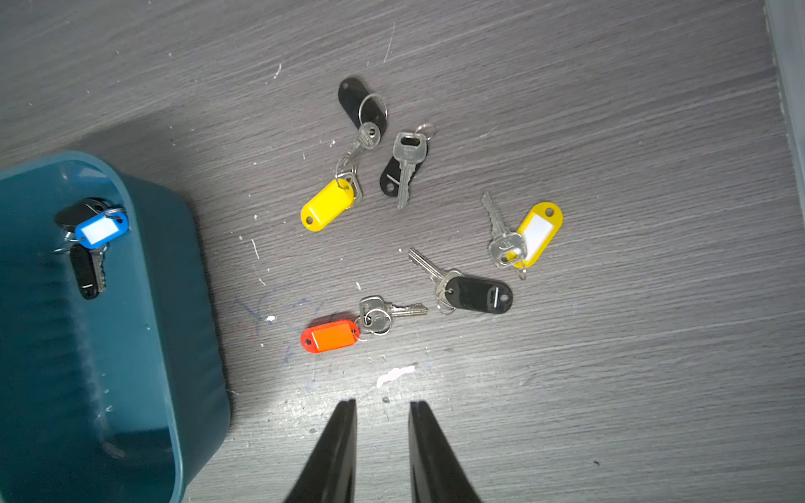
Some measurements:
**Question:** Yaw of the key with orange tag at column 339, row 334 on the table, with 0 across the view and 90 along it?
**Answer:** About 13 degrees

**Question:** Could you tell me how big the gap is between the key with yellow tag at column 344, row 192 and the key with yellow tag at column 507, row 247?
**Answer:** About 9.2 cm

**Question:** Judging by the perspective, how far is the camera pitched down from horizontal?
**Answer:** About 83 degrees

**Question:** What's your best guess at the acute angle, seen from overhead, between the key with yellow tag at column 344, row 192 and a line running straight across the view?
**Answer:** About 40 degrees

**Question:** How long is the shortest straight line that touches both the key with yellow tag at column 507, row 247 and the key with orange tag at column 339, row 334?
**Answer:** About 11.6 cm

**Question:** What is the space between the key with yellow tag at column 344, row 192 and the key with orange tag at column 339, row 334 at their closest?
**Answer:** About 7.0 cm

